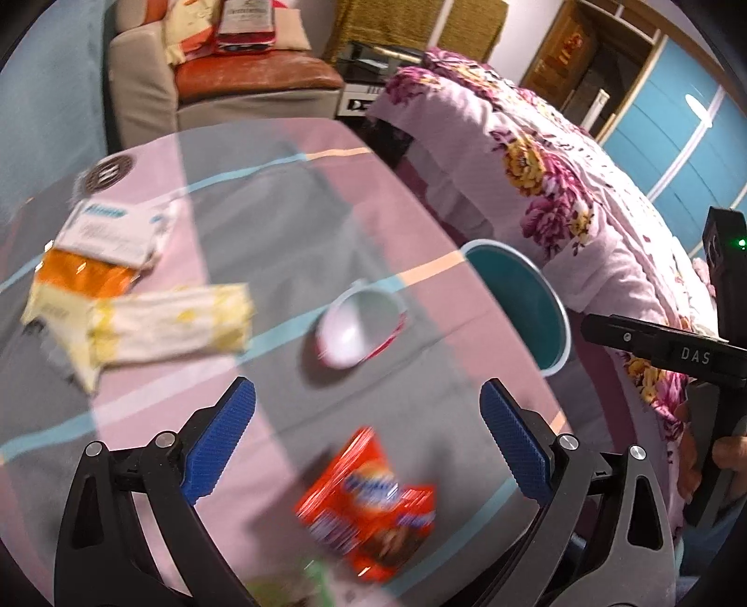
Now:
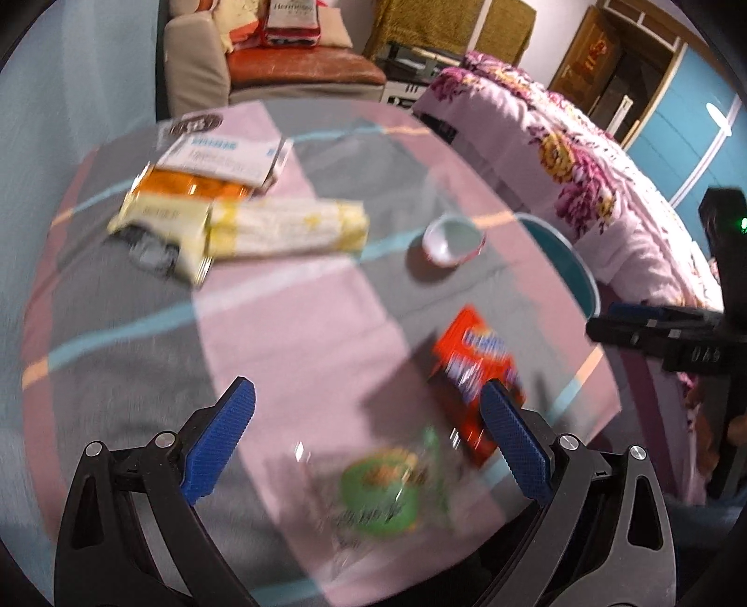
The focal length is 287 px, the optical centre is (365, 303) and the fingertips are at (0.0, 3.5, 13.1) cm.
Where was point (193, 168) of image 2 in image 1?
[82, 249]
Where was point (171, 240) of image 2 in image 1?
[63, 346]
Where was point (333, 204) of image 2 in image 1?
[211, 291]
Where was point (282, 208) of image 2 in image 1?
[157, 303]
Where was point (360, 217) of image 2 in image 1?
[241, 306]
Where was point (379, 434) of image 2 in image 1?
[266, 557]
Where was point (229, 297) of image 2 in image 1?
[117, 408]
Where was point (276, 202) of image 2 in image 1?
[149, 295]
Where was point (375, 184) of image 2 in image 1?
[280, 240]
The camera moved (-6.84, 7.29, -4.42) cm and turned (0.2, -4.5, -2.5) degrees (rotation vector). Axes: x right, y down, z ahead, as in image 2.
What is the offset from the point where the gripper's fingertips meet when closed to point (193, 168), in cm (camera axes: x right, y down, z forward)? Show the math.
Match in image 1: (82, 249)
Lens distortion: too large to triangulate
Depth ≈ 22.0 cm
Right of the camera ≈ -16.7 cm
Down from the camera ≈ -13.1 cm
From the fingertips = (right, down, depth) - fingertips = (-16.7, -13.1, 22.0) - (0.0, 3.5, 13.1) = (-16.7, -16.6, 8.9) cm
Between the fingers? no
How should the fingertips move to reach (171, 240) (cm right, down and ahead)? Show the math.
Match in image 1: (63, 346)
Lens distortion: too large to triangulate
Depth ≈ 18.5 cm
Right of the camera ≈ -15.4 cm
Down from the camera ≈ -5.0 cm
From the fingertips = (right, down, depth) - fingertips = (-15.4, -5.0, 18.5) - (0.0, 3.5, 13.1) = (-15.4, -8.5, 5.4) cm
Between the fingers? no
